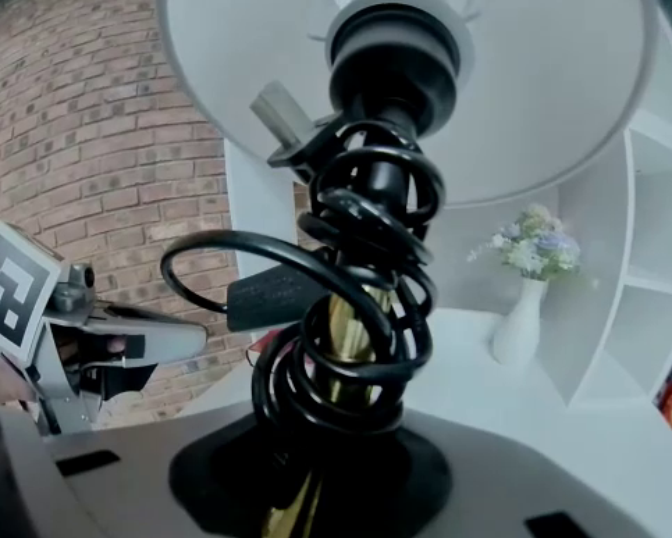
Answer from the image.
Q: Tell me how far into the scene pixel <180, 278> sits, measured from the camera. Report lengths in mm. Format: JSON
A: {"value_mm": 551}
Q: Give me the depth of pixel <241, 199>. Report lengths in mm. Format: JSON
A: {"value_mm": 410}
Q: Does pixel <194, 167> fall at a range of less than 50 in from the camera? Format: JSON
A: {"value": true}
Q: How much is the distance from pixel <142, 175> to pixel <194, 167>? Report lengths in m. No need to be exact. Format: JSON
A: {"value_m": 0.16}
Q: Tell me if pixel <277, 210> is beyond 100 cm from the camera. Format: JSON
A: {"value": false}
